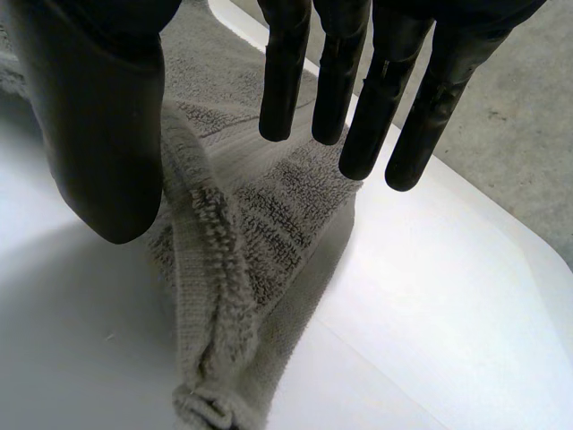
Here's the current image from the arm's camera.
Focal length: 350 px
**What distance is pixel (539,170) from the camera at?**
Roughly 56.9 cm

**depth of pixel (456,170)**
Roughly 61.9 cm

**Which would the camera see as farther away: pixel (502,237) or pixel (554,300)?**
Pixel (502,237)

**Can you see whether pixel (535,251) or pixel (448,151) is farther from the camera?**
Pixel (448,151)

**Work out how far pixel (481,339) is from the camera's viewpoint.**
Roughly 23.4 cm

**how far apart pixel (481,339) and pixel (456,170)**
Roughly 45.0 cm

**Quick check: how far is pixel (535,251) from pixel (554,300)?**
Roughly 15.2 cm

